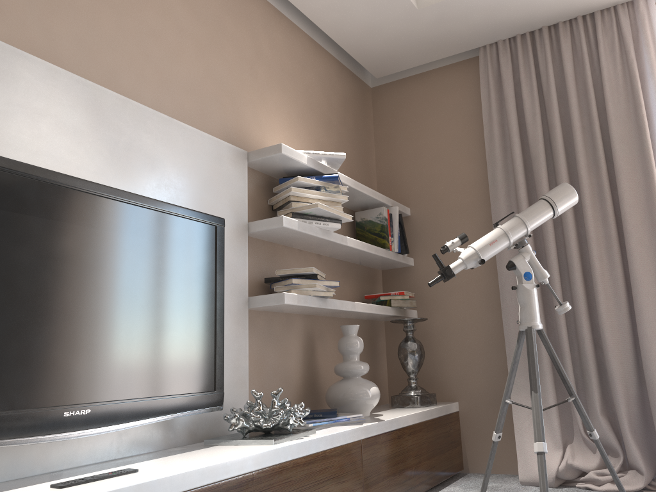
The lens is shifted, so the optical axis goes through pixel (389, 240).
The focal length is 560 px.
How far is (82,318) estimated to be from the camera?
1.56m

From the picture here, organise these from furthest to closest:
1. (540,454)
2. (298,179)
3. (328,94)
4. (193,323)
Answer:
(328,94)
(298,179)
(540,454)
(193,323)

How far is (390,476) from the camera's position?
7.94ft

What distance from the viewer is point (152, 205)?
182cm

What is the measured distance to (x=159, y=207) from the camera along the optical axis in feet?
6.05

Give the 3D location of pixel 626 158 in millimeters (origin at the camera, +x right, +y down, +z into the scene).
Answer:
(1227, -424, 2919)

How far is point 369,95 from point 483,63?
82cm

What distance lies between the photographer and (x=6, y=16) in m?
1.68

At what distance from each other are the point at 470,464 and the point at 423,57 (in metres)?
2.46

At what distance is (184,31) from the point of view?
2340 mm

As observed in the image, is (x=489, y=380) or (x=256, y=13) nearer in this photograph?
(x=256, y=13)

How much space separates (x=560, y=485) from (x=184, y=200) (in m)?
2.19

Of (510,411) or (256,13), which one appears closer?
(256,13)

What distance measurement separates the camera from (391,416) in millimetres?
2635

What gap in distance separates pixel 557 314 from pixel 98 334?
7.04ft

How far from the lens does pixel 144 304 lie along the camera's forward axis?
5.72 ft

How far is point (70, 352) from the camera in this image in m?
1.51

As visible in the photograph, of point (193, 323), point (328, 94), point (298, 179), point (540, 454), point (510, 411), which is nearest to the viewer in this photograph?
point (193, 323)

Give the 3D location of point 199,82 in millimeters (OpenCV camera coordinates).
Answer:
(-803, -667, 2377)

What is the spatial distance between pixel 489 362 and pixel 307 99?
1.80 meters

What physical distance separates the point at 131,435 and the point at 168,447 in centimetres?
16

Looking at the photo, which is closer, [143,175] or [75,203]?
[75,203]

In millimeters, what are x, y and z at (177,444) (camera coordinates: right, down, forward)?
(-734, 704, 1947)
